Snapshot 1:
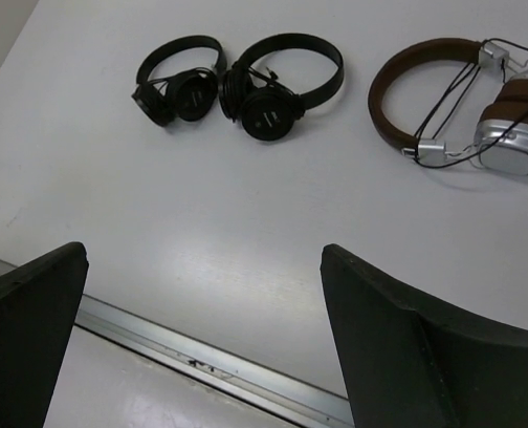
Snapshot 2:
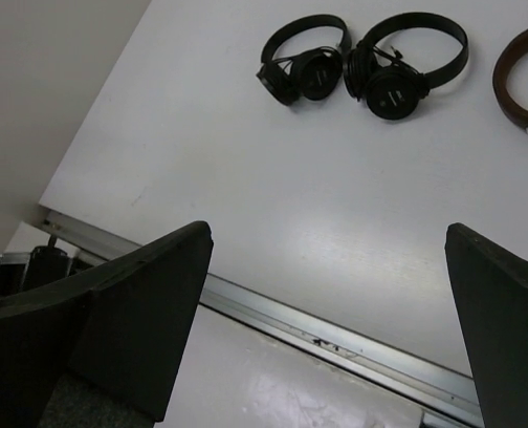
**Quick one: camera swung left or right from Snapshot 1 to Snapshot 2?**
left

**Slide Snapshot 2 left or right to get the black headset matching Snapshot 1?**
left

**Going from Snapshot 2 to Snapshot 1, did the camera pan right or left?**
right

